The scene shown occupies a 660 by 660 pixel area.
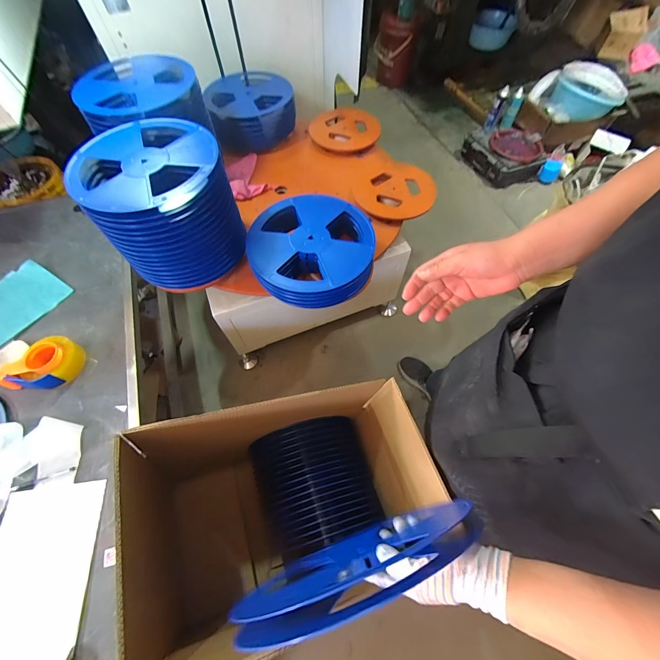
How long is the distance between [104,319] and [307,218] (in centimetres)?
66.9

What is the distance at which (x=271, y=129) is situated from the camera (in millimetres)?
1130

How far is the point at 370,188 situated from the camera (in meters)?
1.032

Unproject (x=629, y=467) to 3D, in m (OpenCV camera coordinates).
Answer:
(0.189, 0.087, 0.192)

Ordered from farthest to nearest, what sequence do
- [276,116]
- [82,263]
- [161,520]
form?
[276,116] > [82,263] > [161,520]

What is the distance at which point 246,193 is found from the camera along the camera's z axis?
1.044 meters

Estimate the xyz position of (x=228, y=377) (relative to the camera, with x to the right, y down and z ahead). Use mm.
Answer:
(-411, 191, 1231)

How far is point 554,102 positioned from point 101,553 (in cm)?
283.4

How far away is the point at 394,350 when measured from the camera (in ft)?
4.426

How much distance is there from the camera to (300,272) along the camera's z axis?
2.728 feet

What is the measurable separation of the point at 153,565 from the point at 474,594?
0.904 meters

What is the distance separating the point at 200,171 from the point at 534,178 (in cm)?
207.1

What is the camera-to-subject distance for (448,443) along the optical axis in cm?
53.4

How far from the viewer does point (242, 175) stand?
1.162 meters

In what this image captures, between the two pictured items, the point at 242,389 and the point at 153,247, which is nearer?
the point at 153,247

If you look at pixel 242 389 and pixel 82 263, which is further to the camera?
pixel 242 389

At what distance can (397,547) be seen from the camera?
0.361 m

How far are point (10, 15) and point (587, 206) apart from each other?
1416 mm

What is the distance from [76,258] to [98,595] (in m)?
0.925

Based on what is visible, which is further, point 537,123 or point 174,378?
point 537,123

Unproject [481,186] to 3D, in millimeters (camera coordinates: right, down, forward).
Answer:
(920, -871, 1845)

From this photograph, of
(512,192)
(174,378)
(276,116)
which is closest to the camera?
(276,116)

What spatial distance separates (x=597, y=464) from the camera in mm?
304
